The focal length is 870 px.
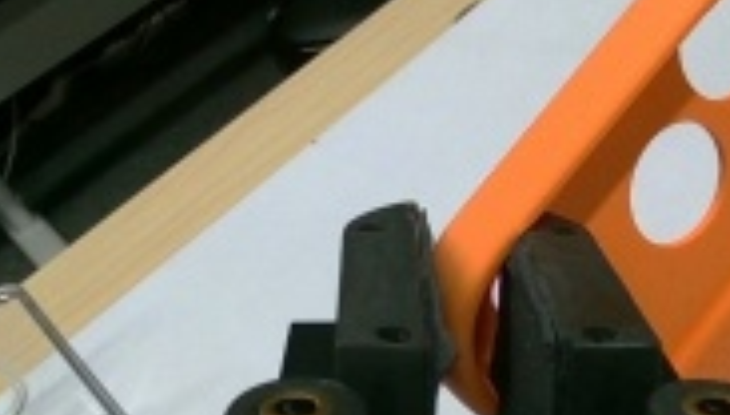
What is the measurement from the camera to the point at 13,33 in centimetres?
159.5

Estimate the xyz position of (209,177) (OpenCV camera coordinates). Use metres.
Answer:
(-0.084, -0.015, 0.479)

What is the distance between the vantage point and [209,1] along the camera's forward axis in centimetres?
223.4

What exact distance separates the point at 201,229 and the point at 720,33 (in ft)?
0.870

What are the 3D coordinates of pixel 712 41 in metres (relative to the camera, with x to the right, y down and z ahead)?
(0.156, -0.074, 0.388)

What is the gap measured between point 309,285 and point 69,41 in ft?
4.751

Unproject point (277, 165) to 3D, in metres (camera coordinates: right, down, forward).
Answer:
(-0.046, -0.021, 0.467)

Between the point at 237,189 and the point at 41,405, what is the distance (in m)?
0.155

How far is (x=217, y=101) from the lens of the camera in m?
1.835

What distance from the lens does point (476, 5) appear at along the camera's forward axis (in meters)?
0.479

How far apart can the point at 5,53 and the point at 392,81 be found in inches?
52.43

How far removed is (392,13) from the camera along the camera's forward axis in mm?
549

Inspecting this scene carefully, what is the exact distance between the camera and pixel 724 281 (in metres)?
0.115

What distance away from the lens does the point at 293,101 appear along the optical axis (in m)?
0.511

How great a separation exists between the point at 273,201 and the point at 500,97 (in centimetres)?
11.7

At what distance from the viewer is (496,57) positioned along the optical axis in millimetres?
437

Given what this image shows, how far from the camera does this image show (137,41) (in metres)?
2.183
